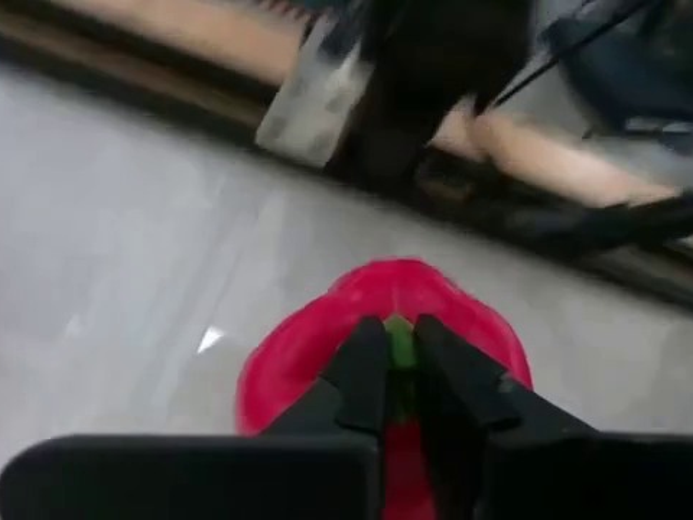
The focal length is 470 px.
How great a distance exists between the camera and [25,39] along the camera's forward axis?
29.8 centimetres

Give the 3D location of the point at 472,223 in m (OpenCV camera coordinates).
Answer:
(0.083, -0.024, 0.308)

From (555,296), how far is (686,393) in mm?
94

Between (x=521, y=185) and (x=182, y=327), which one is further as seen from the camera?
(x=521, y=185)

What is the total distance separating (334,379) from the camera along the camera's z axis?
0.07 meters

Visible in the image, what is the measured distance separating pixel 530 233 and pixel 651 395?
0.12 metres

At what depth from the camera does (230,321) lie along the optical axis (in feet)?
0.74

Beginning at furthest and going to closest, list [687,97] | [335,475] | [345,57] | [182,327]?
[687,97] > [345,57] > [182,327] > [335,475]

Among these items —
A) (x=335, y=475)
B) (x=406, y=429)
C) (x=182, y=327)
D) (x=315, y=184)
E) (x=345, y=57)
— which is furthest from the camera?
(x=315, y=184)

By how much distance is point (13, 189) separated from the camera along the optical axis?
23.9 centimetres

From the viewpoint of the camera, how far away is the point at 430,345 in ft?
0.29

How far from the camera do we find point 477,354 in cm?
8.4

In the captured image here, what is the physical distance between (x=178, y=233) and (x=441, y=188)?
0.559 ft

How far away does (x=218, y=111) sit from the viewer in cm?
30.1

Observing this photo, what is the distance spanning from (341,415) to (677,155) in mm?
1678

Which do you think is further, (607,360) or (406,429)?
(607,360)

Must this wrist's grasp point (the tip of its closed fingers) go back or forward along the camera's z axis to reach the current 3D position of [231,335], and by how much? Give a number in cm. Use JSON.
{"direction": "forward", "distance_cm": 11.2}

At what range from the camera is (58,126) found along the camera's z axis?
0.898 feet

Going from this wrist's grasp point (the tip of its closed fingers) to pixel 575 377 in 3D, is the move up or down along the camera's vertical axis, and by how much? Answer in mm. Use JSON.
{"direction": "down", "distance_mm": 46}

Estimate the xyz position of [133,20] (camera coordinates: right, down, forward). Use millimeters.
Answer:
(-155, -174, 343)

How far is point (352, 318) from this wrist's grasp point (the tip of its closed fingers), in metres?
0.02

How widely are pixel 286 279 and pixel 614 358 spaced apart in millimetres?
201

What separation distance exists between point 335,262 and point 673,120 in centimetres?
148.6

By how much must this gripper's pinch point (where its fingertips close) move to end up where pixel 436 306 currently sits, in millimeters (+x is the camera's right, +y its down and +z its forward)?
(11, -8, 12)

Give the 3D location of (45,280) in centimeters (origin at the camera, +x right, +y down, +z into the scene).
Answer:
(-13.7, 1.0, 21.4)

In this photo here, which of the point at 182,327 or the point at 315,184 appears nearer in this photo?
the point at 182,327

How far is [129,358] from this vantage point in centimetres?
20.2
